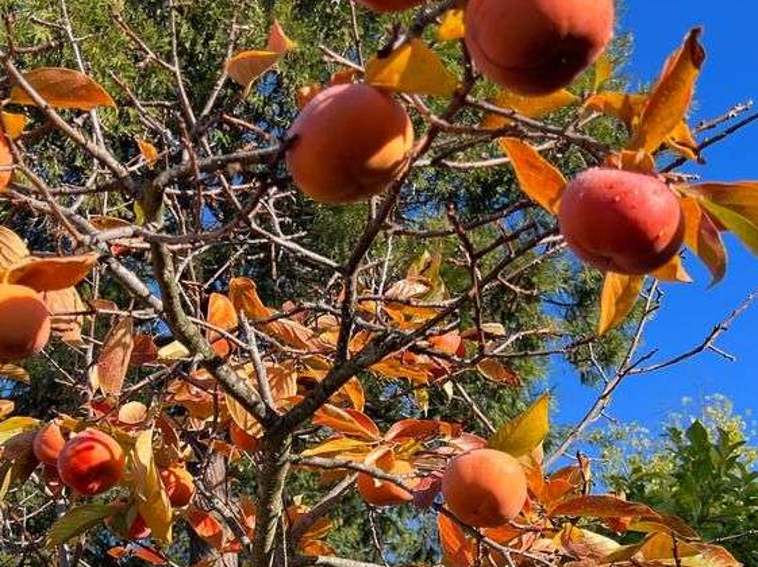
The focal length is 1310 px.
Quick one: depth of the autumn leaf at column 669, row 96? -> Roughly 69.3 centimeters.
